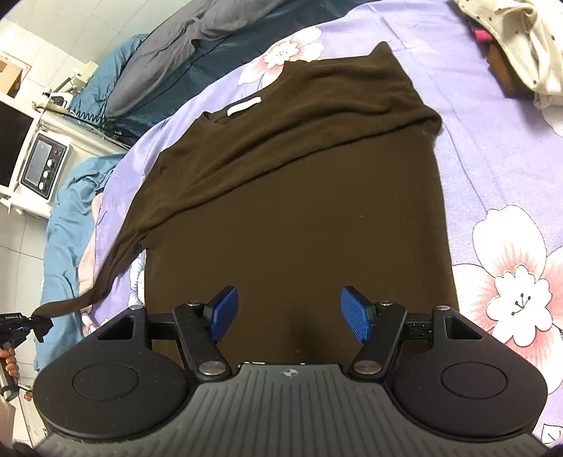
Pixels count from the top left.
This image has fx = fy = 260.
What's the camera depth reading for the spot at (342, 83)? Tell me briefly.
That's 26.4 cm.
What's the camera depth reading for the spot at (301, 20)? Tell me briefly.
That's 57.0 cm.
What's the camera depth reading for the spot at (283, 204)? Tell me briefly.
That's 27.3 cm.
